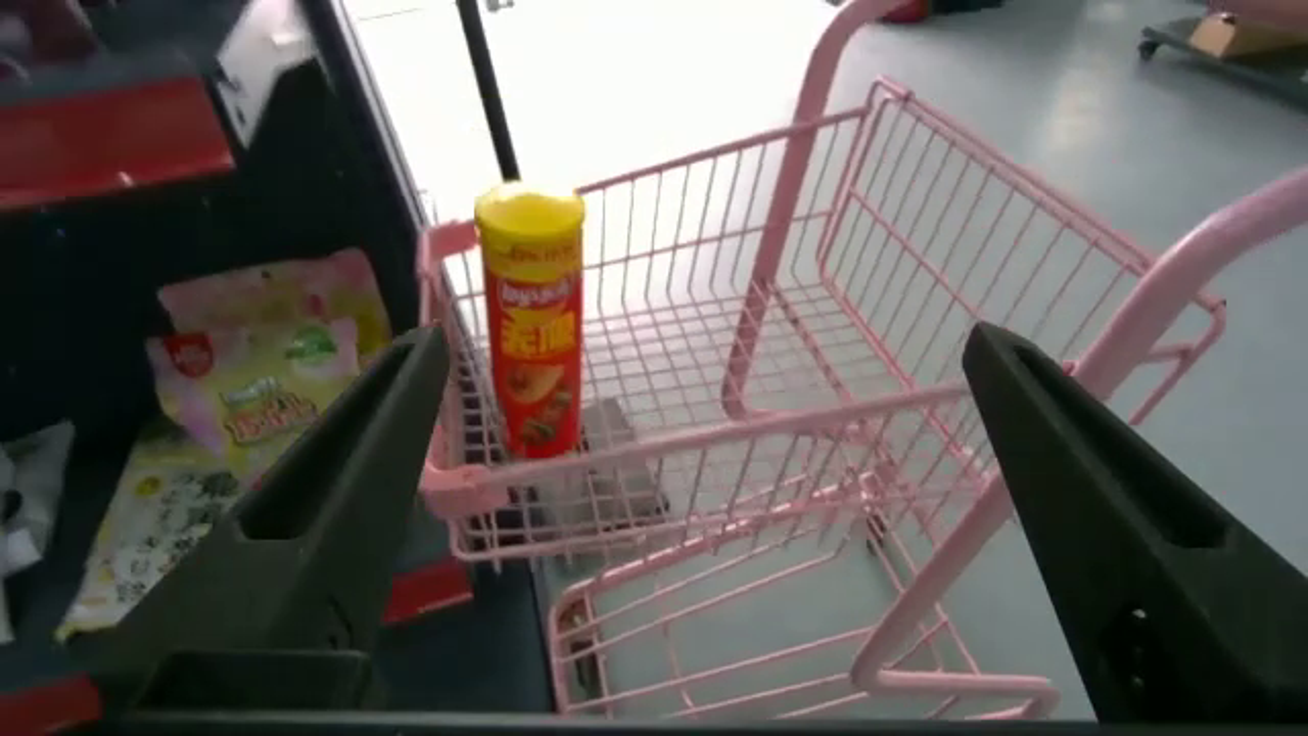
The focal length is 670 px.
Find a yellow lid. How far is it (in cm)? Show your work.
Pixel: (528, 213)
Edges: (475, 211), (583, 211)
Apparent span = 583 - 475 = 108 px
Real span ~ 6.5 cm
Depth = focal length * real span / apparent span = 670 * 6.5 / 108 = 40.3 cm
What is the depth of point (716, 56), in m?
2.727
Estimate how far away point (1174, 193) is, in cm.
200.0
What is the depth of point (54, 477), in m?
0.683
